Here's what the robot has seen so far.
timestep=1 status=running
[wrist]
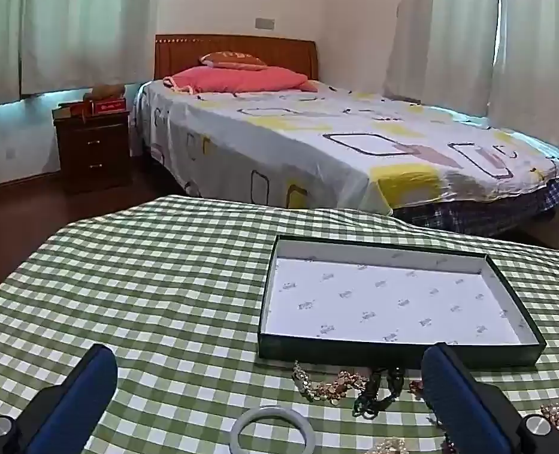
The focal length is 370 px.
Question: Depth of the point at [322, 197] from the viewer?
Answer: approximately 84.3 cm

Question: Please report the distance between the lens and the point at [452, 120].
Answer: approximately 175.0 cm

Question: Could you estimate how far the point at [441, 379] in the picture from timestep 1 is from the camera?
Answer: approximately 9.5 cm

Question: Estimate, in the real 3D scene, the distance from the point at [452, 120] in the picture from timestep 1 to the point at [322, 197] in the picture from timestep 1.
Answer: approximately 132.0 cm

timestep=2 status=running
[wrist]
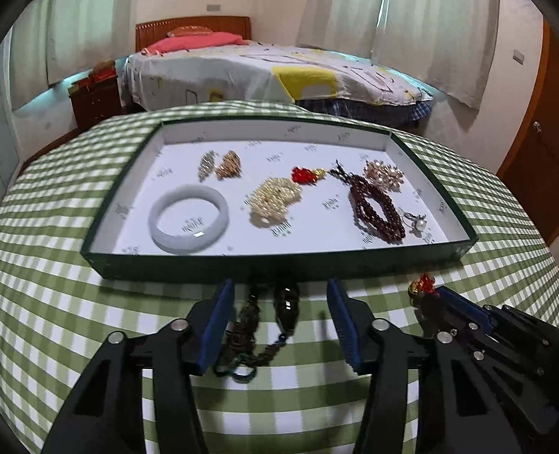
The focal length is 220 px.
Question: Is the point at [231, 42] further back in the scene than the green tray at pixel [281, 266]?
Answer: yes

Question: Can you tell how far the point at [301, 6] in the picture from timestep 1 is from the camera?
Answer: approximately 269.9 cm

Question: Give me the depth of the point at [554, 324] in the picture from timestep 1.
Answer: approximately 40.9 cm

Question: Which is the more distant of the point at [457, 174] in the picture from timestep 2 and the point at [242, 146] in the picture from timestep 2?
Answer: the point at [457, 174] in the picture from timestep 2

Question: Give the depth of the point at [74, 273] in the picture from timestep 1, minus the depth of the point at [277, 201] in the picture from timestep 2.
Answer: 27.8 cm

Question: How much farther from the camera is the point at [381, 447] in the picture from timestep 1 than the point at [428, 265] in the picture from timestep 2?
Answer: 7.6 cm

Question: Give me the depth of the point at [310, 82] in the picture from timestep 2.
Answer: approximately 46.9 cm

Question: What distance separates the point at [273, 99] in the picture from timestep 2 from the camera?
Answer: approximately 44.3 cm

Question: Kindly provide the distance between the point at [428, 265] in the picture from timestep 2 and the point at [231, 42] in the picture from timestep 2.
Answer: approximately 224.9 cm

